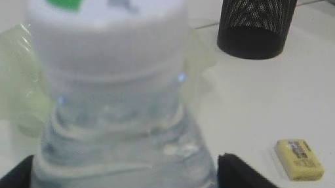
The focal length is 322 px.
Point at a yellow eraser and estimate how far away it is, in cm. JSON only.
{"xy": [299, 159], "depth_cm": 24.0}
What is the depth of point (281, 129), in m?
0.284
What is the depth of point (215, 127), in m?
0.288
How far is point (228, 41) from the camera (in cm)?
38.9
